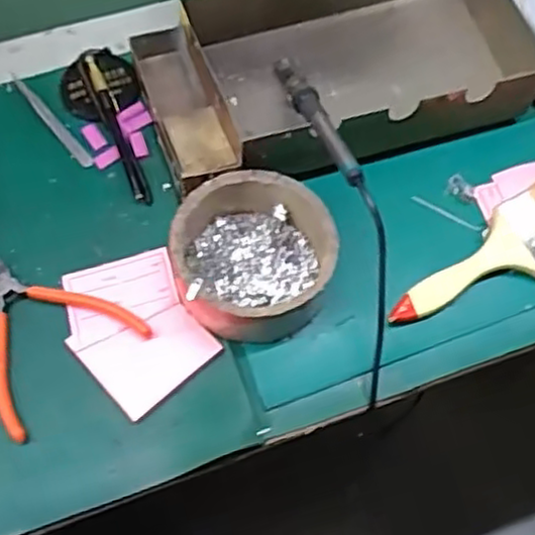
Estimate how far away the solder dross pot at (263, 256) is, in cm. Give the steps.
Edge pixels: (252, 169), (252, 344)
Actual size across the line of sight ≈ 13.6 cm
Size in the image = 344 - 169 = 175 px
Focal length ≈ 710 px
Depth = focal length · actual size / size in the image = 710 · 13.6 / 175 = 55.2 cm
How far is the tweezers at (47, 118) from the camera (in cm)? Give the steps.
Edge pixels: (15, 78), (91, 167)
Actual size across the line of sight ≈ 10.3 cm
Size in the image = √((91 - 15)² + (167 - 78)²) = 117 px
Depth = focal length · actual size / size in the image = 710 · 10.3 / 117 = 62.5 cm
